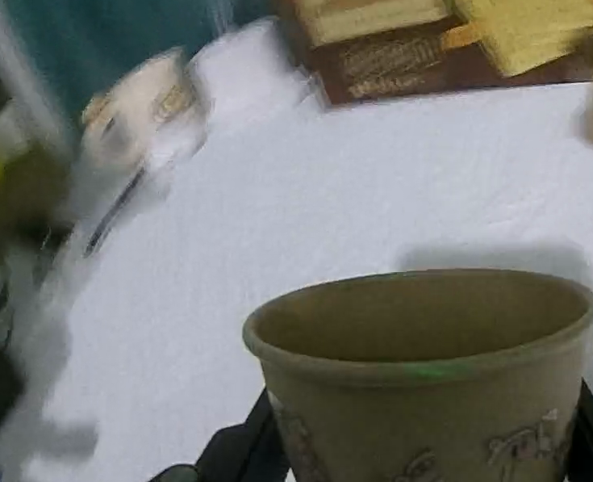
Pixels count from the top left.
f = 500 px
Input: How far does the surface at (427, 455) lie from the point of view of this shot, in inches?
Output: 2.6 in
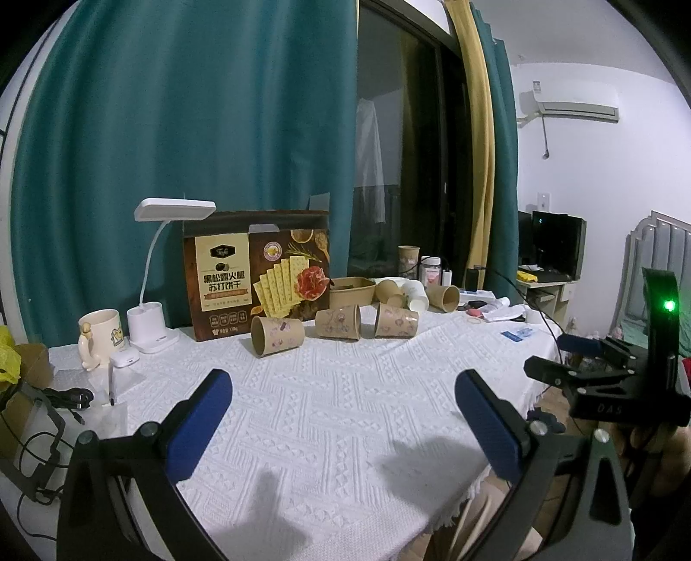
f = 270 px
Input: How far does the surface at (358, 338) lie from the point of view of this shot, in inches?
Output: 20.6 in
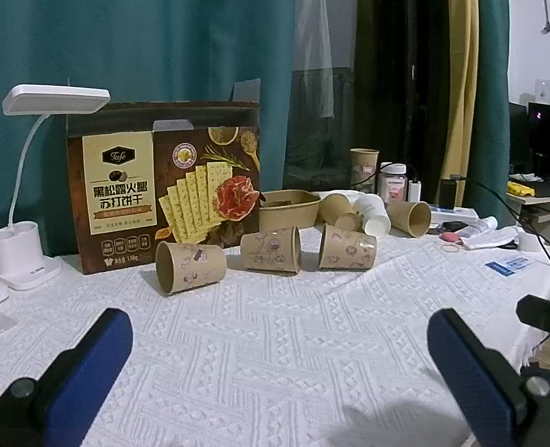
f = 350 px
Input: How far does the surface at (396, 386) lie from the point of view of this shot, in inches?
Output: 11.9 in
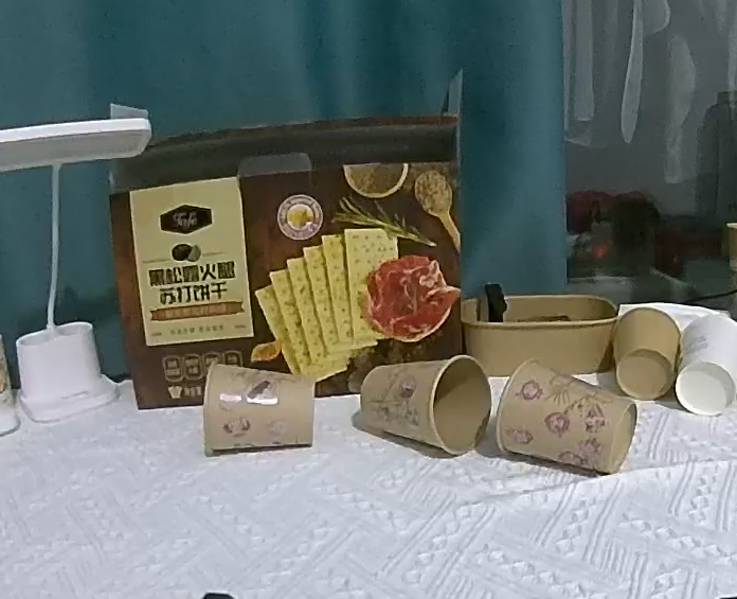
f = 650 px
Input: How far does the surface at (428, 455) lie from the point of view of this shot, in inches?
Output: 18.9 in
